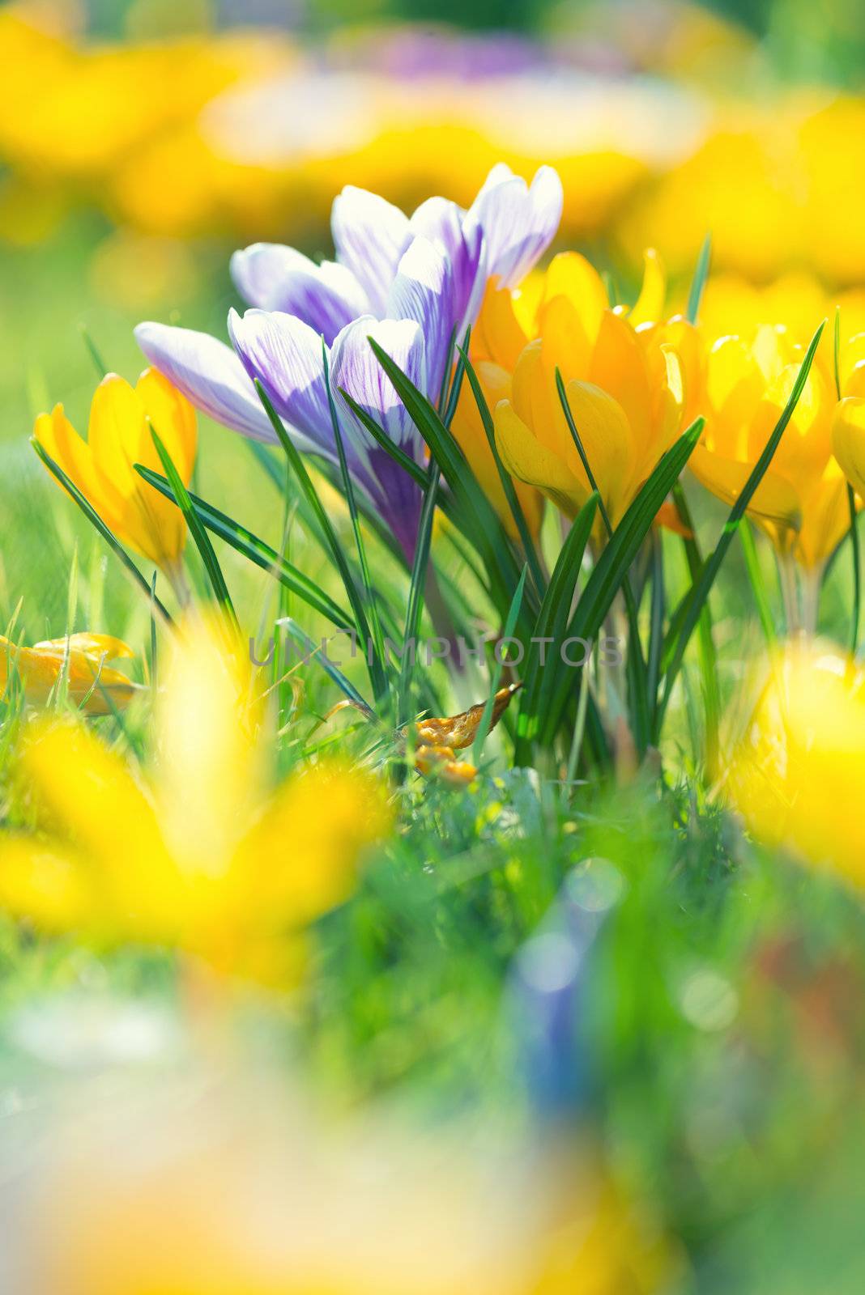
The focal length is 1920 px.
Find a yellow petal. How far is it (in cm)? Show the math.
Pixel: (105, 826)
Opposite edges: (43, 723), (170, 936)
Size in the image = √((170 - 43)² + (936 - 723)²) = 248 px
Physical size ≈ 3.2 cm
Depth = focal length · physical size / size in the image = 1920 · 3.2 / 248 = 24.8 cm
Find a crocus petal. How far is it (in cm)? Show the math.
Pixel: (387, 414)
Opposite edges: (369, 316), (408, 560)
Size in the image = √((408 - 369)² + (560 - 316)²) = 247 px
Physical size ≈ 3.7 cm
Depth = focal length · physical size / size in the image = 1920 · 3.7 / 247 = 28.8 cm
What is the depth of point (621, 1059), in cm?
22.4
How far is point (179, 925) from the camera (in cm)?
24.1
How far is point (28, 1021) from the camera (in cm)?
23.7
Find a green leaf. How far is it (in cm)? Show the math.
Pixel: (729, 530)
Opposite edges: (655, 740), (823, 324)
Size in the image = √((823 - 655)² + (740 - 324)²) = 449 px
Physical size ≈ 6.8 cm
Depth = focal length · physical size / size in the image = 1920 · 6.8 / 449 = 29.1 cm
